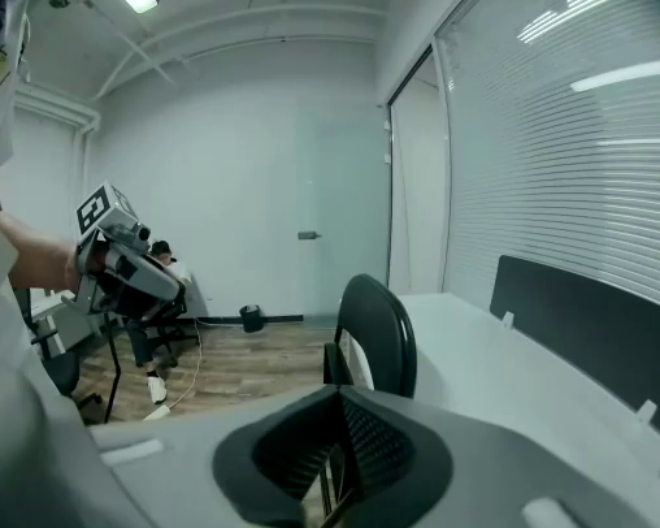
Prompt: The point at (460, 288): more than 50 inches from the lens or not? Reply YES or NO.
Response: NO.

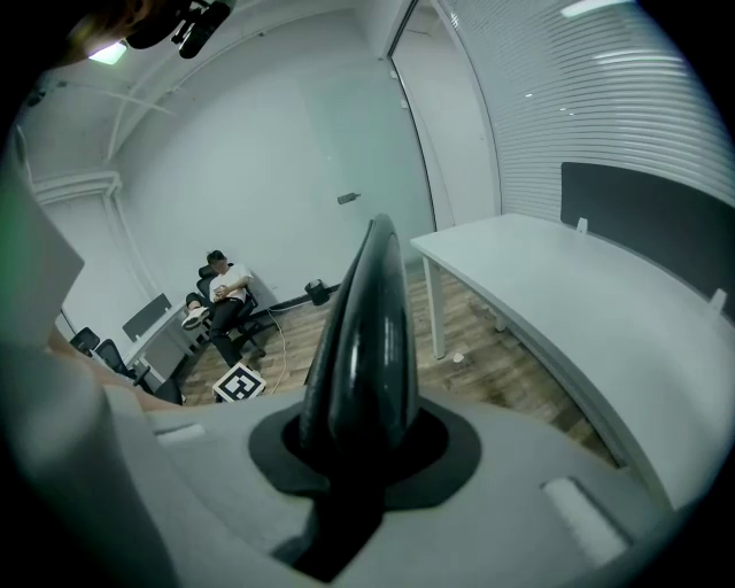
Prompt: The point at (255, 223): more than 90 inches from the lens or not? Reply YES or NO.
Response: NO.

